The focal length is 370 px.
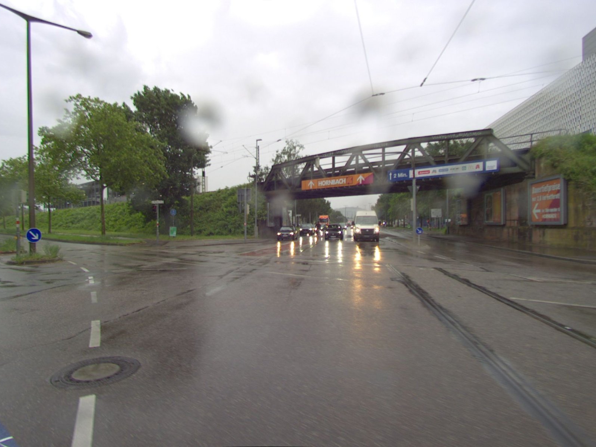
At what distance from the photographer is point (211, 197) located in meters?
51.1

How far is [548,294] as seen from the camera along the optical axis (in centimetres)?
827

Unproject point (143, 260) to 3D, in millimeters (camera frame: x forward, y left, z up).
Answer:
(17106, 7309, -1688)

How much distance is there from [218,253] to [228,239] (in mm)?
13420

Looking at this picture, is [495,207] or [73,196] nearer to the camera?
[495,207]

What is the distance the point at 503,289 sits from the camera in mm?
8736

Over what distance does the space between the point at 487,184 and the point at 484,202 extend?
1512 mm

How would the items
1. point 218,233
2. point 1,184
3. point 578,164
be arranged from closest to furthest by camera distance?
point 578,164, point 218,233, point 1,184

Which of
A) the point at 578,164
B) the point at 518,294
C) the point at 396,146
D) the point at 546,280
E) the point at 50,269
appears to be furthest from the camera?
the point at 396,146

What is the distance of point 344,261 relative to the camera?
15582 mm

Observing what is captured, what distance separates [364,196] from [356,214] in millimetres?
15904

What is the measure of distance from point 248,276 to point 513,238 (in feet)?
82.2

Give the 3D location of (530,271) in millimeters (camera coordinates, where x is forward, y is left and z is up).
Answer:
(12382, -7322, -1484)

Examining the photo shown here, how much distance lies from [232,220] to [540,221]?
27.8 meters

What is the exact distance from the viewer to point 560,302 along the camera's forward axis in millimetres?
7419

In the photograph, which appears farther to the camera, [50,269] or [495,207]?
[495,207]

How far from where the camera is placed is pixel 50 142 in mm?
30110

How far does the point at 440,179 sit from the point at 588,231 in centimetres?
1249

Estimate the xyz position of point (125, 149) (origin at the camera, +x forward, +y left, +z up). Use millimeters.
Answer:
(30464, 14627, 6108)

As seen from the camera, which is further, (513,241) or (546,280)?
(513,241)

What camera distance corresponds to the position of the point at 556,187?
22840 millimetres

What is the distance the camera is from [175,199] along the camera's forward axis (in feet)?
149

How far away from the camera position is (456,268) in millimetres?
12897
